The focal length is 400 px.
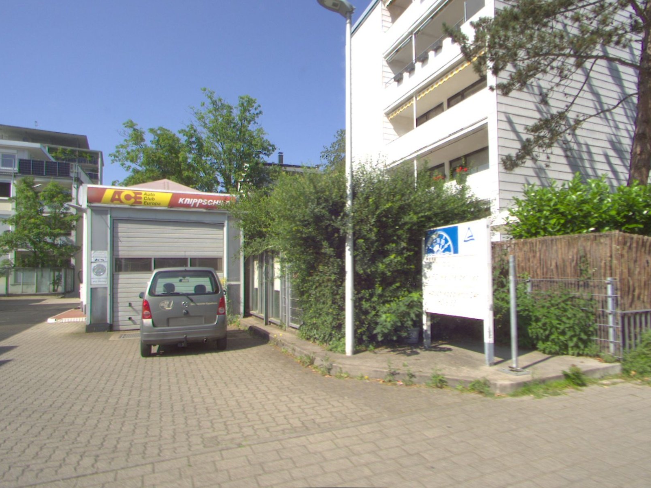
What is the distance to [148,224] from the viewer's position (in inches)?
461

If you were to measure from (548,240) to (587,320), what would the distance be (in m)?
1.36

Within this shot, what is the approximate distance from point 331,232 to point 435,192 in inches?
75.2

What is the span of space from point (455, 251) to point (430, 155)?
5.54 ft

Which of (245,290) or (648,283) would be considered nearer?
(648,283)

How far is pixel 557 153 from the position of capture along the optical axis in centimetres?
1329

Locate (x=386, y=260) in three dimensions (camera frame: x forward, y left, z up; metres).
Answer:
(6.29, -0.97, -0.26)

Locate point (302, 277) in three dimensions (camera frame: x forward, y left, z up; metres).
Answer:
(7.43, 0.43, -0.59)

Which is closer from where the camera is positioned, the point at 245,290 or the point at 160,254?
the point at 160,254

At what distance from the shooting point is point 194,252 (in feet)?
39.8

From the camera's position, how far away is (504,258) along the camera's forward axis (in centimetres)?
710

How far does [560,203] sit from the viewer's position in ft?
22.8

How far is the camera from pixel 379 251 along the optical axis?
6656 mm

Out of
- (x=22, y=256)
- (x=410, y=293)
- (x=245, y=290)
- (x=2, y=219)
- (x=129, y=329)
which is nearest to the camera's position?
(x=410, y=293)

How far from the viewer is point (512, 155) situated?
1098cm

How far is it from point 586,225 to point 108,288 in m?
11.4

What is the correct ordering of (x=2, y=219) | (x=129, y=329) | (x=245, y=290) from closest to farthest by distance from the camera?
(x=129, y=329) < (x=245, y=290) < (x=2, y=219)

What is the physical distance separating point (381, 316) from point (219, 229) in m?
7.36

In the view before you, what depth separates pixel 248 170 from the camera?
127 feet

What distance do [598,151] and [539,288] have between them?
1057 centimetres

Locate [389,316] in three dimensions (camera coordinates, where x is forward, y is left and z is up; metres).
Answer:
(5.72, -0.93, -1.00)

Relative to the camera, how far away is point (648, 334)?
546 centimetres

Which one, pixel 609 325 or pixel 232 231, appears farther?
pixel 232 231
